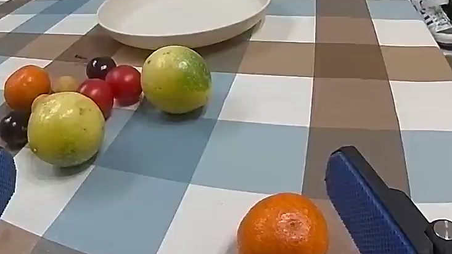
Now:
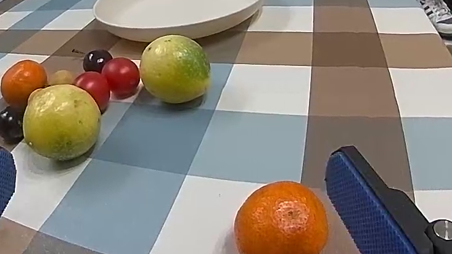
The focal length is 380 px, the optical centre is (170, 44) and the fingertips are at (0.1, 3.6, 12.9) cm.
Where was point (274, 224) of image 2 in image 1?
[276, 235]
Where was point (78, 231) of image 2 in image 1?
[80, 237]
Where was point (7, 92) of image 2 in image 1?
[11, 97]
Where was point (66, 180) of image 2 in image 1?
[70, 187]
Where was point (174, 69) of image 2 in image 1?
[174, 82]
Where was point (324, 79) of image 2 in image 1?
[325, 90]
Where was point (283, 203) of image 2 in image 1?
[285, 214]
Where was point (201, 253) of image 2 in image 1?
out of view
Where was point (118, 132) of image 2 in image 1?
[120, 140]
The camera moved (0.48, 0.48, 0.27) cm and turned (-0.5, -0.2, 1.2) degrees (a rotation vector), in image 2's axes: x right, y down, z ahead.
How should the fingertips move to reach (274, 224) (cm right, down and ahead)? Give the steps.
Same point in image 1: (276, 235)
Lens distortion: too large to triangulate
Depth ≈ 16.4 cm
Right of the camera ≈ 5.0 cm
Down from the camera ≈ 8.7 cm
From the fingertips = (right, down, depth) - fingertips = (5.0, 8.7, 16.4) - (0.1, 3.6, 12.9) = (4.9, 5.1, 3.5) cm
Between the fingers? no
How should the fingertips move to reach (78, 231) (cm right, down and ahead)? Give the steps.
Same point in image 1: (80, 237)
Lens distortion: too large to triangulate
Depth ≈ 22.0 cm
Right of the camera ≈ -6.0 cm
Down from the camera ≈ 12.1 cm
From the fingertips = (right, down, depth) - fingertips = (-6.0, 12.1, 22.0) - (0.1, 3.6, 12.9) = (-6.1, 8.5, 9.1) cm
Between the fingers? no
